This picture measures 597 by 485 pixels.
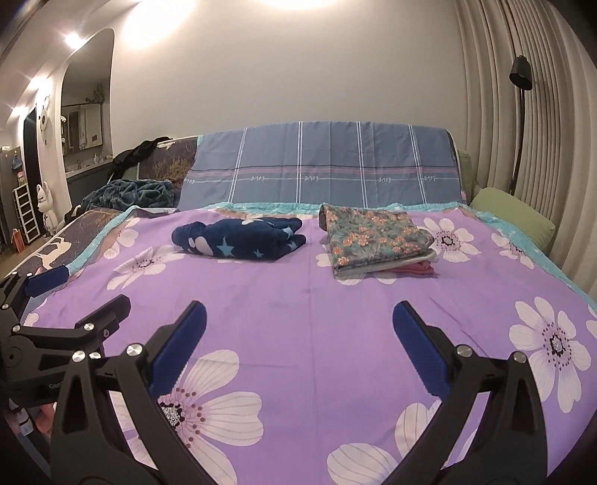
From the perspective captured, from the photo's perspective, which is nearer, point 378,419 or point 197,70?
point 378,419

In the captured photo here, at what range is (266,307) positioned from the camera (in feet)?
1.245

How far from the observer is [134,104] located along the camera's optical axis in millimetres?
1207

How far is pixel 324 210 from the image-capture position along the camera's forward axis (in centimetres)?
58.2

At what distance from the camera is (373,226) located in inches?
20.95

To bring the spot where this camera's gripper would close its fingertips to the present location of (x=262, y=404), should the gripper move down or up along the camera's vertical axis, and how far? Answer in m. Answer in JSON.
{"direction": "down", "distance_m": 0.164}

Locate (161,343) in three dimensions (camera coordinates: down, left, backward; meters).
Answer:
(0.041, 0.053, -0.070)

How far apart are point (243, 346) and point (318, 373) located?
0.117 m

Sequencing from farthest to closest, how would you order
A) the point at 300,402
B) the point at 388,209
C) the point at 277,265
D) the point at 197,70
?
the point at 197,70 → the point at 388,209 → the point at 277,265 → the point at 300,402

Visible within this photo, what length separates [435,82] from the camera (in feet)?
3.452

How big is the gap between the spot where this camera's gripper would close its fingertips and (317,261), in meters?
0.375

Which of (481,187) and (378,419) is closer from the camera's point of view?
(378,419)

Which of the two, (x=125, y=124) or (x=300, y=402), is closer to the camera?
(x=300, y=402)

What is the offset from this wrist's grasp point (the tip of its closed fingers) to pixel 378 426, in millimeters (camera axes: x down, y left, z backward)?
(175, -87, -49)

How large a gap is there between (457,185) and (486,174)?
38.5 cm

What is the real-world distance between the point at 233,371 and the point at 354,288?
0.832 ft

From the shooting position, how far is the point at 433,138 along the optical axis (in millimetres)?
1057

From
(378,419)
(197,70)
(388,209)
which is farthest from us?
(197,70)

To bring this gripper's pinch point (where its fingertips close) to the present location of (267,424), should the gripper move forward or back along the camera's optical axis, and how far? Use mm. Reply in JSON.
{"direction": "forward", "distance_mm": 64}

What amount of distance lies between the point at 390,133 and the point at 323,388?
4.036 ft

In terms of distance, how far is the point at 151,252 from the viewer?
613mm

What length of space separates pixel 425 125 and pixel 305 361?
1.476 m

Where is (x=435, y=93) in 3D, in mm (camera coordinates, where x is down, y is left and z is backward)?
(-938, -896, -1084)

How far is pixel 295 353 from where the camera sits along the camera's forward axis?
0.290 metres

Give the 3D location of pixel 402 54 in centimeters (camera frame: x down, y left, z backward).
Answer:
(-116.6, -65.7, -100.4)

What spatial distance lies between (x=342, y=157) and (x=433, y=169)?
0.497m

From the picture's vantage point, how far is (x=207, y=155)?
1.125 metres
